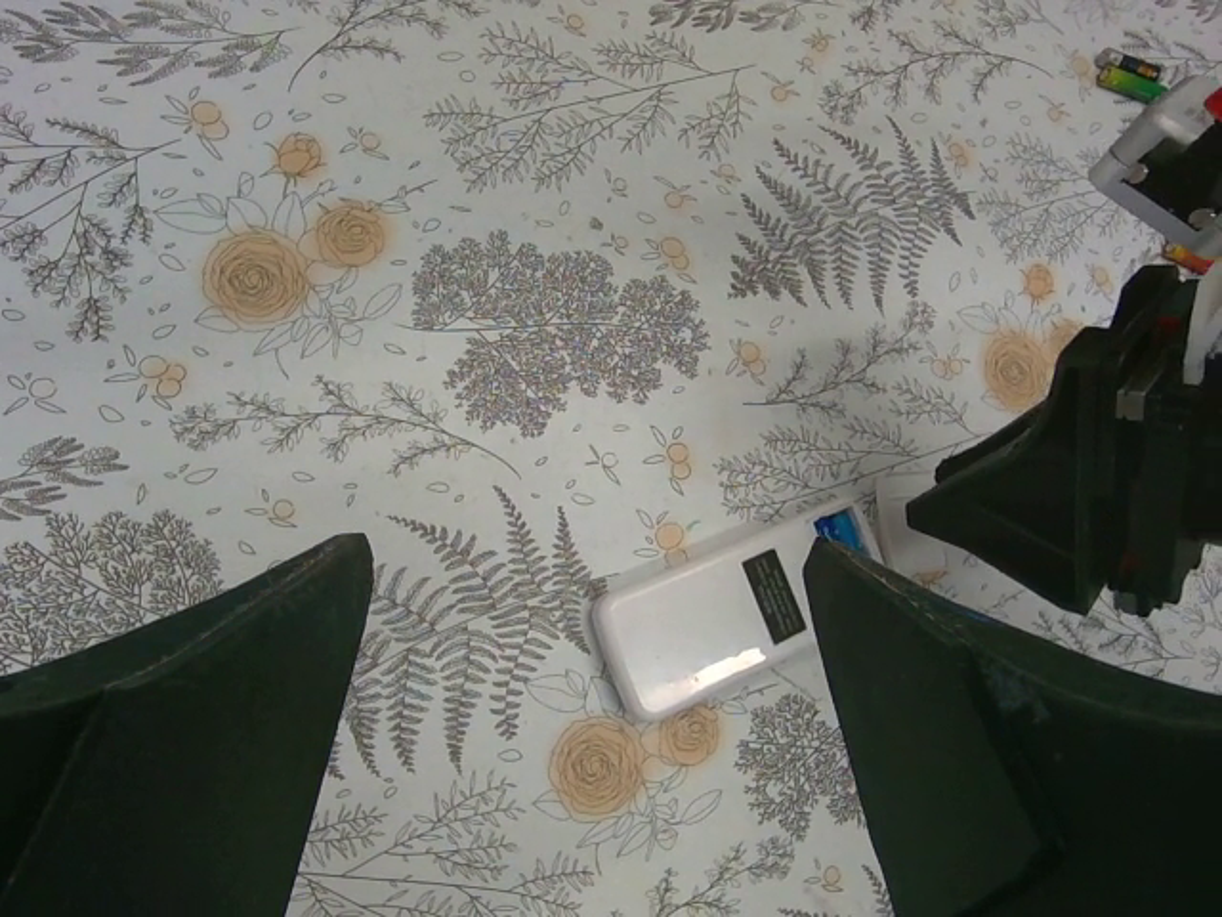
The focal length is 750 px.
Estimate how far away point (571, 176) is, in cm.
33.7
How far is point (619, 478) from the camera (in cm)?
32.1
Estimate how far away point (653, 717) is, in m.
0.296
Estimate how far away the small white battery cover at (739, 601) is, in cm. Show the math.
Real size ≈ 5.2 cm
Edge pixels: (716, 549), (769, 666)
Size in the image = √((769 - 716)² + (666 - 549)²) = 128 px
Distance from the camera = focal length · real size / size in the image = 750 · 5.2 / 128 = 30.5 cm
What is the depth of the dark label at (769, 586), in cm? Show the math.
Real size ≈ 3.5 cm
Edge pixels: (757, 557), (790, 634)
Size in the image = √((790 - 757)² + (634 - 557)²) = 84 px
Distance from the camera = focal length · real size / size in the image = 750 · 3.5 / 84 = 31.2 cm
